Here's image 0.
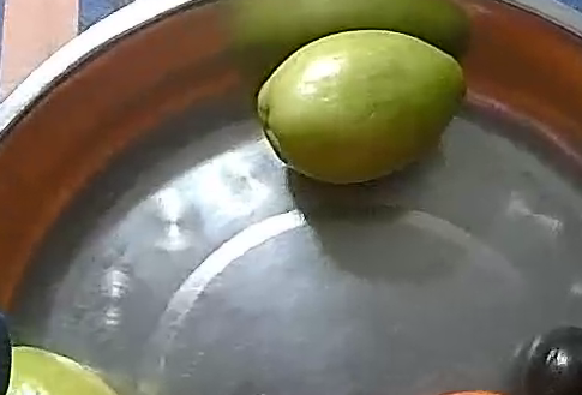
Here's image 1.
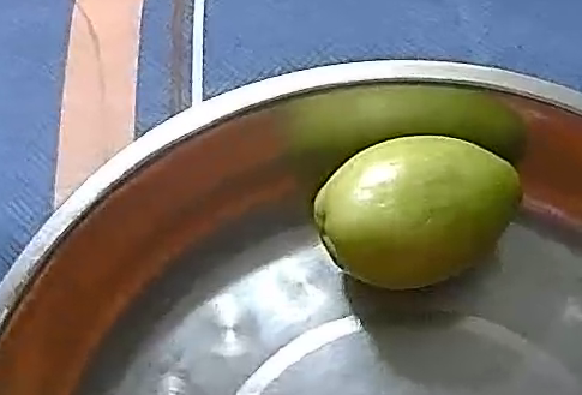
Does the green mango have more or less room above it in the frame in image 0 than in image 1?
less
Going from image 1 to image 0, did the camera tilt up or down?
down
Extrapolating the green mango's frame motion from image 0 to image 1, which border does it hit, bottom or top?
bottom
